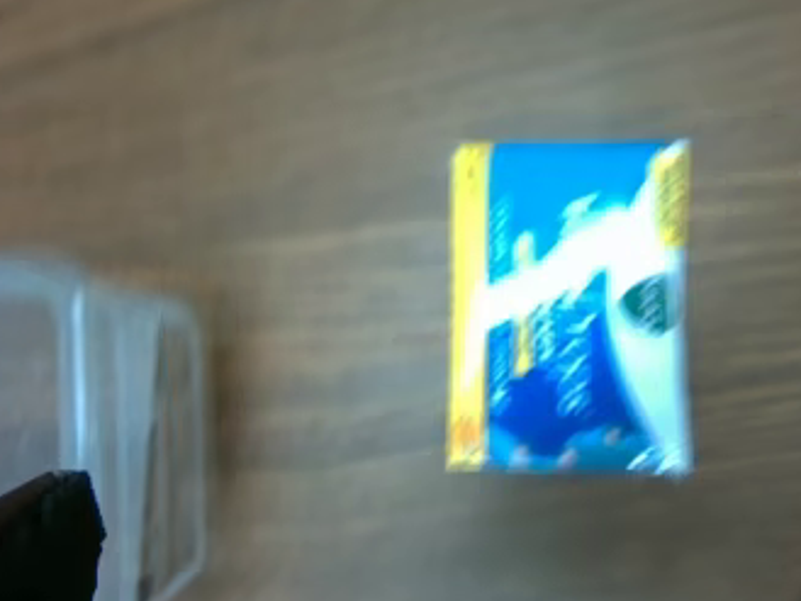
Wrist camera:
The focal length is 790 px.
Estimate how much forward motion is left before the fingertips draw even with the box at (x=570, y=208). Tell me briefly.
Estimated 7.2 in.

Please say if the box at (x=570, y=208) is on the left or right of the tool. Answer in a sentence.
Pretty sure it's right.

